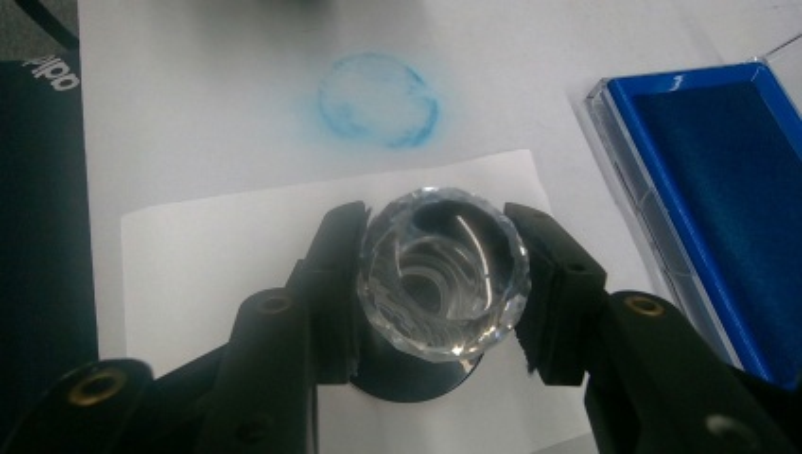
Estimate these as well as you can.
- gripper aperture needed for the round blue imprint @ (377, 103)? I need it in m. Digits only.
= 0.048
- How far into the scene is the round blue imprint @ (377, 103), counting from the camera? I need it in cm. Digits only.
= 16.6
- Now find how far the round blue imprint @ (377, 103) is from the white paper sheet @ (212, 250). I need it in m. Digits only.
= 0.084
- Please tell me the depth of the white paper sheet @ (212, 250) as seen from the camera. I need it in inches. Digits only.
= 5.3
